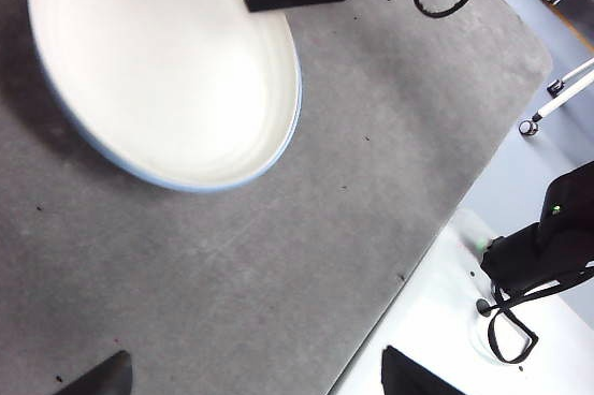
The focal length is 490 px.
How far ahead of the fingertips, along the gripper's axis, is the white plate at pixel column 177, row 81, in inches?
Around 13.5 inches
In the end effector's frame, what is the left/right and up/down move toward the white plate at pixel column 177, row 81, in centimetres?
Left 7.1 centimetres, up 5.6 centimetres
